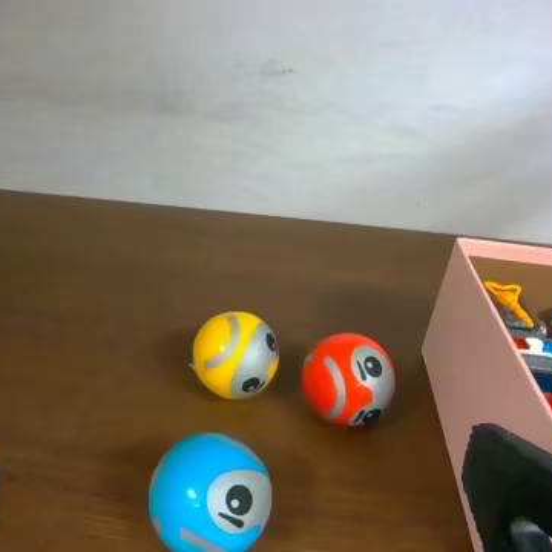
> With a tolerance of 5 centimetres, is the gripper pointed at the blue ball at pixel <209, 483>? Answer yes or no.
no
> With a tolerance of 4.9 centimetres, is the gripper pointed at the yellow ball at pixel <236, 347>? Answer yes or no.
no
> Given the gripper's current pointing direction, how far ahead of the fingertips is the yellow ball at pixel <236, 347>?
19.6 centimetres
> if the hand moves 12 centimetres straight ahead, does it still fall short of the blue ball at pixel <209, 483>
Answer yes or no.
no
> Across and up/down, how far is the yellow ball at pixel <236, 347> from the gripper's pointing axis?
0.2 centimetres right; 10.8 centimetres down
